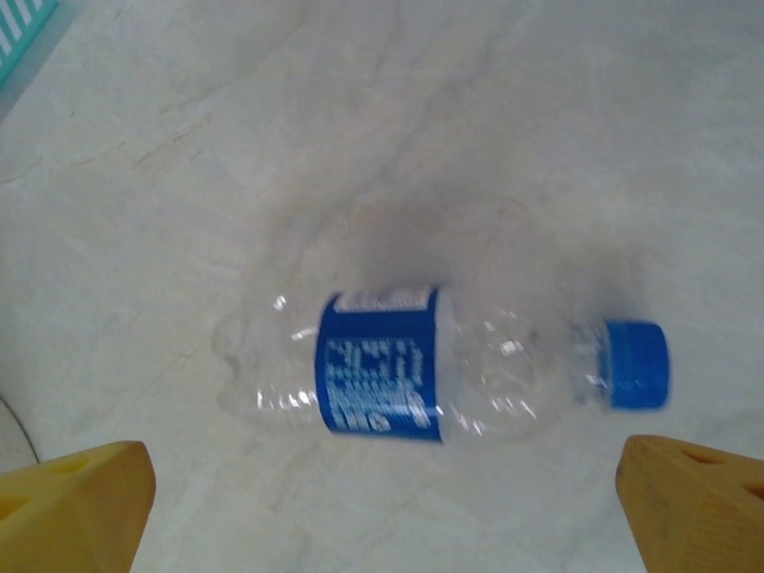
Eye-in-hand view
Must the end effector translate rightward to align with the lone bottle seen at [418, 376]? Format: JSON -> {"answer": true}
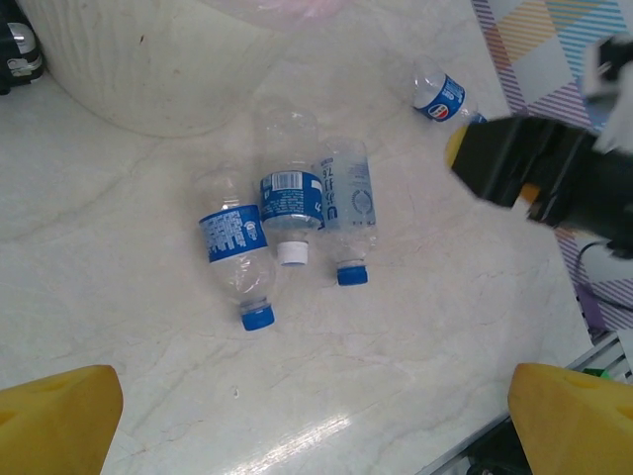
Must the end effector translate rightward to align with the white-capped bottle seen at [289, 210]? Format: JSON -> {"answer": false}
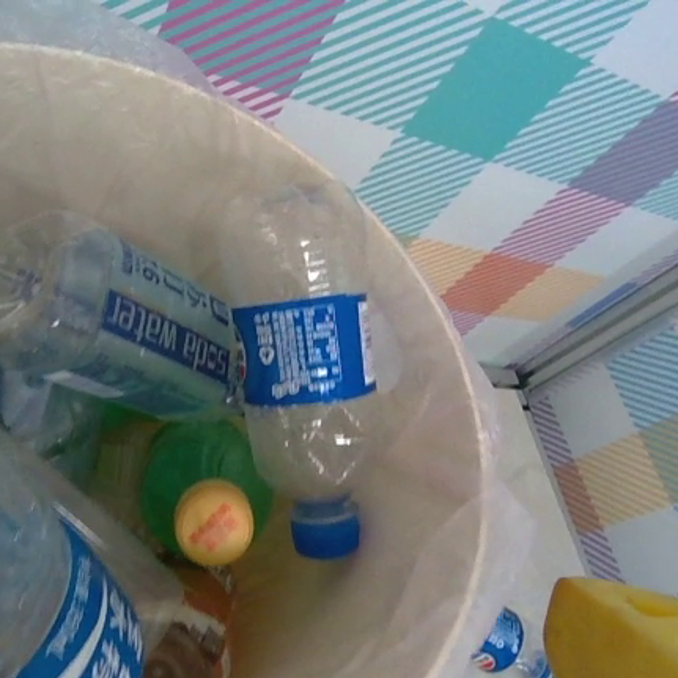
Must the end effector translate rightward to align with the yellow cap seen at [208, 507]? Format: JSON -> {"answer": false}
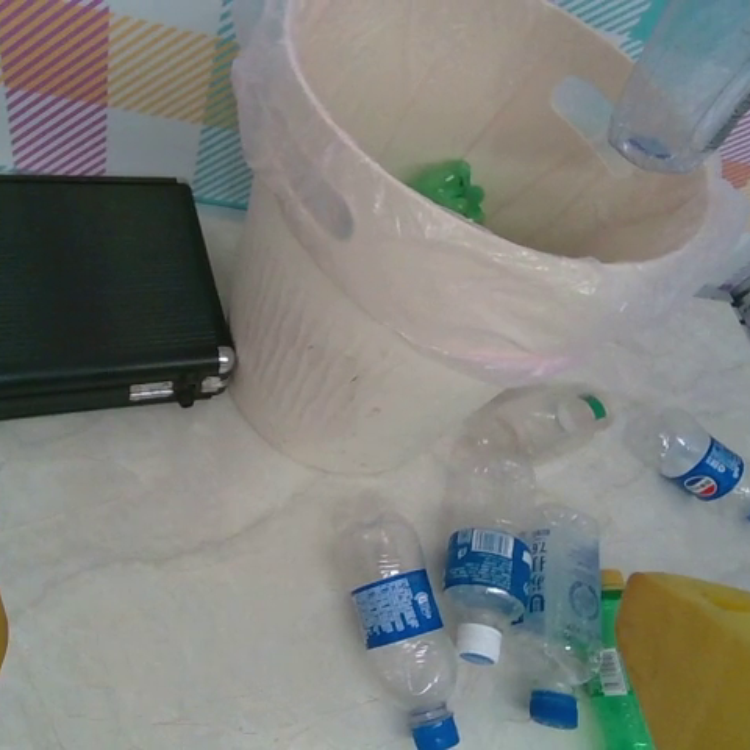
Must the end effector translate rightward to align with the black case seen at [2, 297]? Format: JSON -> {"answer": false}
